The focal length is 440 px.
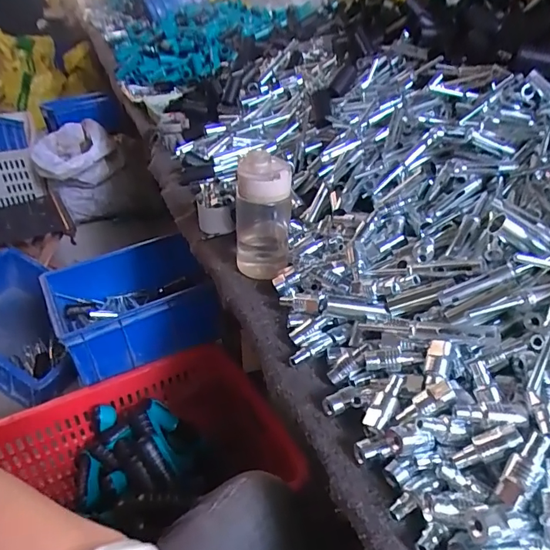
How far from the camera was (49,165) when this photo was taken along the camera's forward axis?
1839 mm

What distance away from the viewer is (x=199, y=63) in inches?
64.35

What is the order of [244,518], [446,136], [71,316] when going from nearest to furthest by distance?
[244,518] < [446,136] < [71,316]

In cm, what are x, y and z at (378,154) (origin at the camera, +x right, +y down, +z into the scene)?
(15.8, -18.4, 67.9)

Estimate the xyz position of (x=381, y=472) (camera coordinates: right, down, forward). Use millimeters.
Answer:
(88, 164, 370)

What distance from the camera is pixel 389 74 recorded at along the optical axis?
82.3 centimetres

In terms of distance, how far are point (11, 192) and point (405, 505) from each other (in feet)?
7.390

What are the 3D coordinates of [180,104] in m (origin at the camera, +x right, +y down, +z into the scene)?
(-0.251, -0.451, 1.176)

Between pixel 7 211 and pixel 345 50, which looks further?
pixel 7 211

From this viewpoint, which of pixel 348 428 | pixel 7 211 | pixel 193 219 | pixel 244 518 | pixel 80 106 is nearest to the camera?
pixel 348 428

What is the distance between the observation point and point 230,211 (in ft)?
2.255

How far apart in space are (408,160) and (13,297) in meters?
1.345

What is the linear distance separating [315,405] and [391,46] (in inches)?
27.99

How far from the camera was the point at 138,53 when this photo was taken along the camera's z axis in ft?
6.406

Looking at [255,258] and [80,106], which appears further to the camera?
[80,106]

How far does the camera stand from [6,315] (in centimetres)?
144.1

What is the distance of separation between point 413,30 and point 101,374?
861 millimetres

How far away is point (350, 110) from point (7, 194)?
1.881 m

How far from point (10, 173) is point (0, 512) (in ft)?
7.006

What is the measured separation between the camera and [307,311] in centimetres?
51.5

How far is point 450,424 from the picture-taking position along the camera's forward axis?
1.147 ft

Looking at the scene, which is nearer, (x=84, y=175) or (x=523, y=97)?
(x=523, y=97)

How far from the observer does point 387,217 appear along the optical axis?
580 millimetres
